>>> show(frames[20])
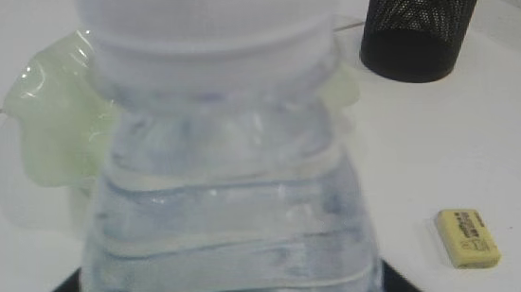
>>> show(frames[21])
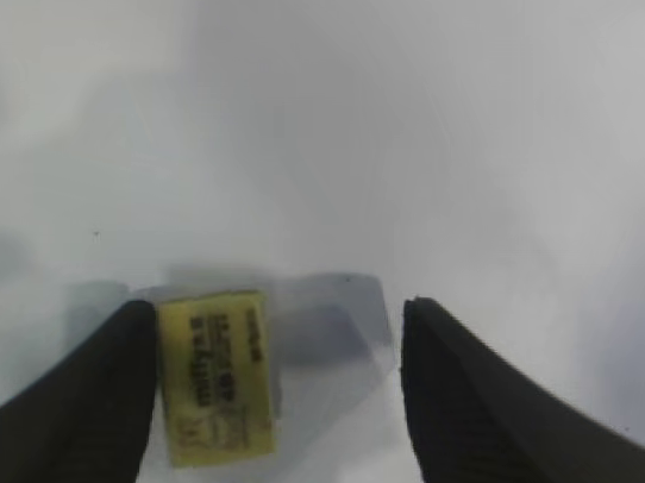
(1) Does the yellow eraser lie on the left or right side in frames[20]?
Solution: Right.
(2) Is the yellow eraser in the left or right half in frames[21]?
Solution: Left.
